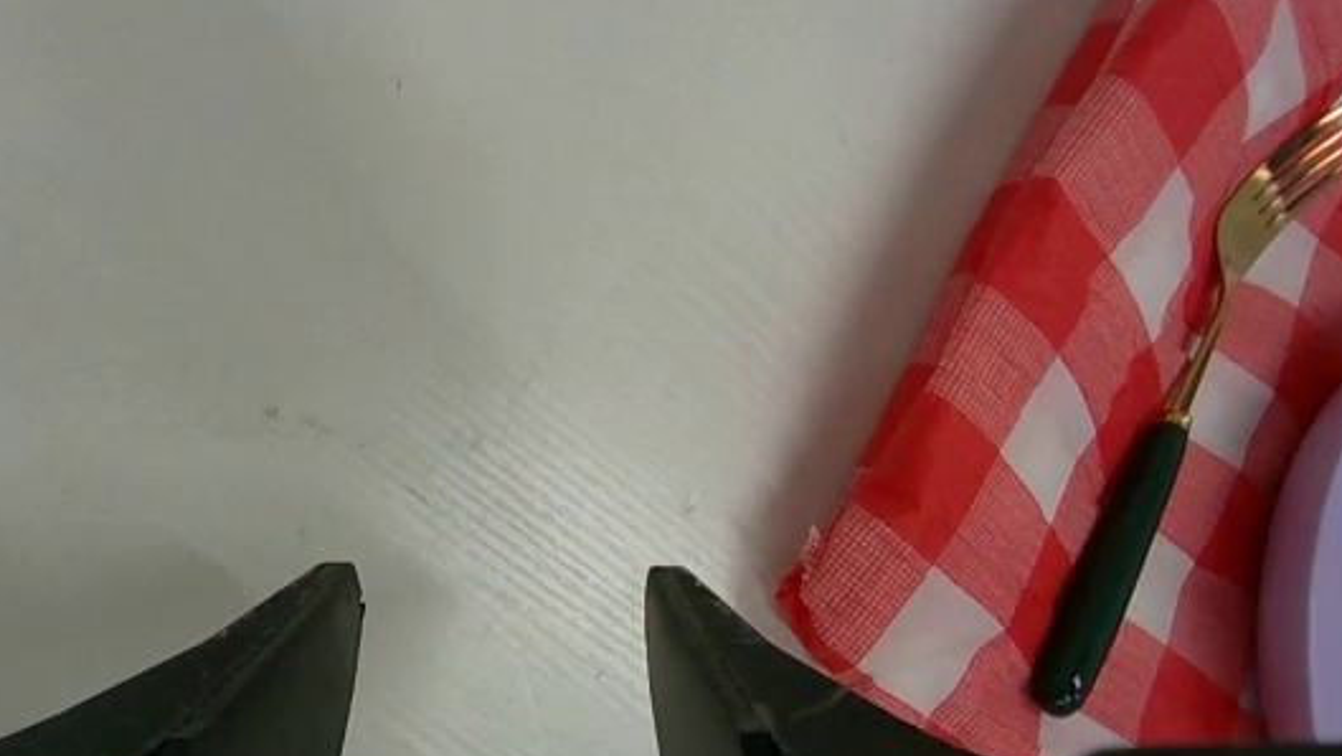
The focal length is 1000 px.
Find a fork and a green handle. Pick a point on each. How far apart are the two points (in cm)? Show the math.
Fork: pixel (1322, 153), depth: about 27.6 cm
Green handle: pixel (1102, 579), depth: about 23.6 cm
Offset across the image: about 14.3 cm
Depth offset = 27.6 - 23.6 = 4.0 cm
Total distance = sqrt(offset across the image^2 + depth offset^2) = sqrt(14.3^2 + 4.0^2) = 14.8 cm
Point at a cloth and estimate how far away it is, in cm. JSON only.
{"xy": [1221, 44], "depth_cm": 22.3}
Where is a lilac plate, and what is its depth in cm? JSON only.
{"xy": [1312, 554], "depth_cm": 24.3}
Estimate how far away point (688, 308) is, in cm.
22.0
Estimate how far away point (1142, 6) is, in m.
0.225
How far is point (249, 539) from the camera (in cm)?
18.4
